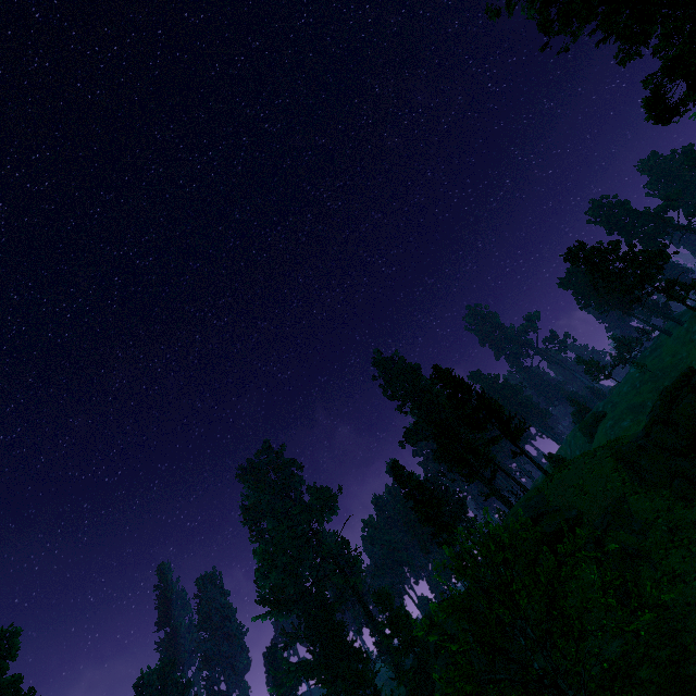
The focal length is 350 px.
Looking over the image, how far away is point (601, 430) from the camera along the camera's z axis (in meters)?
63.3

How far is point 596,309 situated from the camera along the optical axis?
78.2 meters

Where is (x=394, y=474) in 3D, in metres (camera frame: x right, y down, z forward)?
(6.58, 18.03, 49.53)

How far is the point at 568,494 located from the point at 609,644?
9408 millimetres

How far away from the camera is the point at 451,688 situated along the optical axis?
44.3 ft

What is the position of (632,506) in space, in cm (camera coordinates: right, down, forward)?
(1880, 1046, 2300)

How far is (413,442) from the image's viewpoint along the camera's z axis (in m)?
70.6

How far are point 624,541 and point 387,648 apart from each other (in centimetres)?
5833

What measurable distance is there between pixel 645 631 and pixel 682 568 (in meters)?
3.92

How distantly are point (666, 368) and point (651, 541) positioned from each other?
2123 inches

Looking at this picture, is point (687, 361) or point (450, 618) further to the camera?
point (687, 361)

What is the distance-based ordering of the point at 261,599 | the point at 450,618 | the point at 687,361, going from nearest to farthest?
the point at 450,618
the point at 687,361
the point at 261,599

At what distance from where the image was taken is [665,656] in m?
16.6

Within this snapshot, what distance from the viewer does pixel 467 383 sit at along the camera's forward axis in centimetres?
3922

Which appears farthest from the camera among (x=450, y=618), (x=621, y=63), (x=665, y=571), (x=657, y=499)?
(x=450, y=618)

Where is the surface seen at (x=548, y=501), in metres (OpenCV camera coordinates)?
(16.50, 12.66, 28.62)

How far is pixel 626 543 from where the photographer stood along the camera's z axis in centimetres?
2205

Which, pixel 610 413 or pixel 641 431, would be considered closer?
pixel 641 431

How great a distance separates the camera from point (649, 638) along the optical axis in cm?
1809

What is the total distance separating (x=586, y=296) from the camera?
79.9 m

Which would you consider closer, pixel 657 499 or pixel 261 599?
pixel 657 499

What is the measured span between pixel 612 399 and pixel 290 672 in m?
83.4

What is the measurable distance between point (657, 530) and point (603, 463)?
6.06 meters
